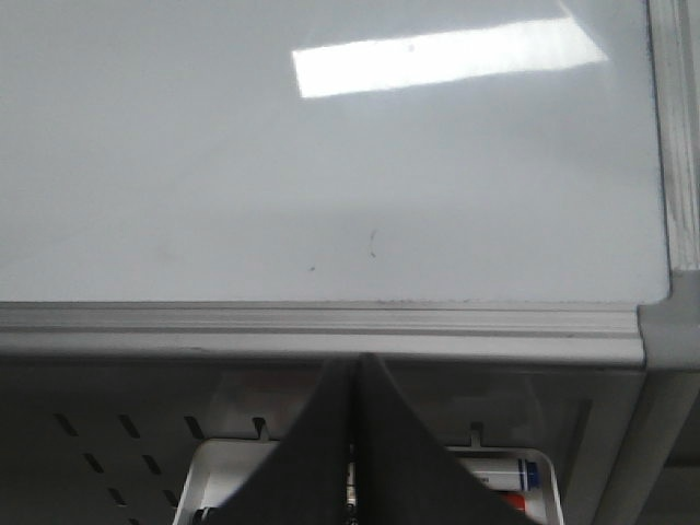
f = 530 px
Query: In the wrist view, how should the gripper be shifted to sit in line with the marker at (506, 475)?
Result: Right 8.5 cm and down 14.8 cm
Query: what's the forward distance to the marker at (506, 475) from the fingertips along the gripper's pointing direction
Result: 13.4 cm
